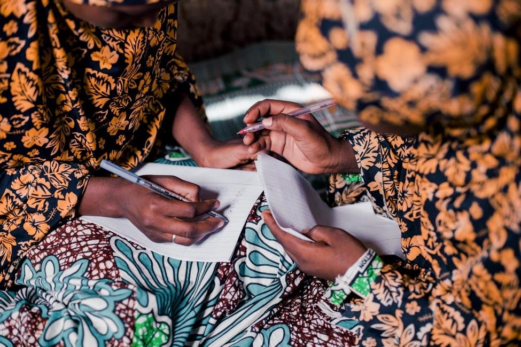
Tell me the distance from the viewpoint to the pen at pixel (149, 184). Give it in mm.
Approximately 729 millimetres
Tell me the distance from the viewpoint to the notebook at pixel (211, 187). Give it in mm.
Approximately 808 millimetres
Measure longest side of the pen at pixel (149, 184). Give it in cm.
Approximately 13.7 centimetres
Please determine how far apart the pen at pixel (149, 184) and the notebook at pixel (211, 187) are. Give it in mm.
Approximately 96 millimetres
